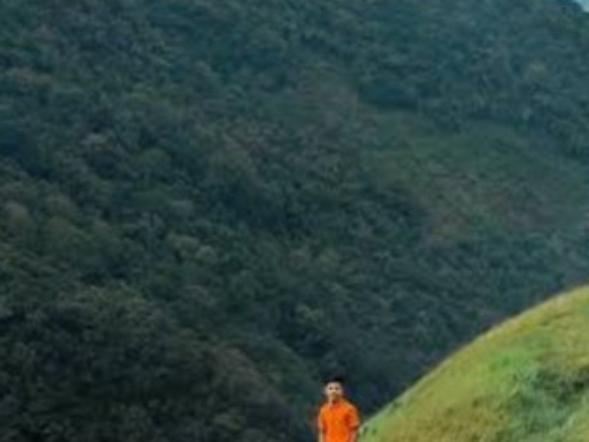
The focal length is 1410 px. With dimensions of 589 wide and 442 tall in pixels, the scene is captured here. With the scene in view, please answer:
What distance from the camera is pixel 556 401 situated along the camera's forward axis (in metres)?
31.1

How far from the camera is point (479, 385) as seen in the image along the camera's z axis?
33.5 metres

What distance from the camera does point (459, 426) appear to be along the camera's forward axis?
31.9 m

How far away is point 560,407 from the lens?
3075 cm

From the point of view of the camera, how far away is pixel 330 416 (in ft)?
54.8

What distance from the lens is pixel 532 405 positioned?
3121 centimetres

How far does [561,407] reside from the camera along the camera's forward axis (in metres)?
30.7

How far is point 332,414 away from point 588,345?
17.2m

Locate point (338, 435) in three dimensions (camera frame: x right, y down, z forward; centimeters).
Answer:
(52, 254, 1667)

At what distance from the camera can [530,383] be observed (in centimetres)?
3209

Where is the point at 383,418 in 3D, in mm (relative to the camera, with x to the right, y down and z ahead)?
(2513, 5604, 39828)

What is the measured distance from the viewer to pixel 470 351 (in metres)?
38.6

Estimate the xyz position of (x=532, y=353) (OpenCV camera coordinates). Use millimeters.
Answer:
(5769, 3214, 34029)
